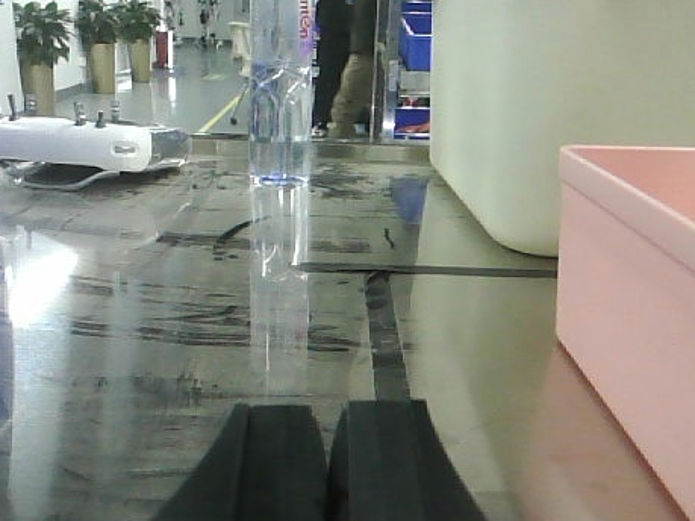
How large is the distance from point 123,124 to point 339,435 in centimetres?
60.3

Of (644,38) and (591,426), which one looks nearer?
(591,426)

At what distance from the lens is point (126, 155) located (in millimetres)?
637

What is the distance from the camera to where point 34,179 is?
664 mm

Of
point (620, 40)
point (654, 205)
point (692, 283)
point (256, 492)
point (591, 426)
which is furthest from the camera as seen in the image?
point (620, 40)

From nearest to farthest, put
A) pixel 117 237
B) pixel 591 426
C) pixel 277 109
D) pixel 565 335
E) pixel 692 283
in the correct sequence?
1. pixel 692 283
2. pixel 591 426
3. pixel 565 335
4. pixel 117 237
5. pixel 277 109

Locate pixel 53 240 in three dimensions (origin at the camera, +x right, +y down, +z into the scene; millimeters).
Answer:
(-202, -14, 510)

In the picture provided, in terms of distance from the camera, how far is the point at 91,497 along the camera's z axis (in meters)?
0.26

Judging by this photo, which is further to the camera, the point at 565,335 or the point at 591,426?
the point at 565,335

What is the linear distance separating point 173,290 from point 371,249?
0.501 feet

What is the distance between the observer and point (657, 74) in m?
0.47

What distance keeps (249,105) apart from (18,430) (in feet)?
1.50

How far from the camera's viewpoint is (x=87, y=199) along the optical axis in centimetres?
61.7

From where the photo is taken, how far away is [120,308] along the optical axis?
41.1 centimetres

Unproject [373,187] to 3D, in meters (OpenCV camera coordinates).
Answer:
(0.025, -0.071, 0.714)

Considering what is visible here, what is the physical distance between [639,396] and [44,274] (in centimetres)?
33.7

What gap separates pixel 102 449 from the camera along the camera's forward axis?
0.931ft

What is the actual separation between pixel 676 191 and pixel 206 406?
0.840 feet

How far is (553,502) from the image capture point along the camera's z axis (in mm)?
268

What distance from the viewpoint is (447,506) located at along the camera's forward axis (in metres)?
0.09

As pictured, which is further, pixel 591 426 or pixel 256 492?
pixel 591 426

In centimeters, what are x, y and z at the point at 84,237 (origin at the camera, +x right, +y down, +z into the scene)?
(-18.6, -1.7, 52.2)

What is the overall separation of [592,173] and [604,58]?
16.6cm
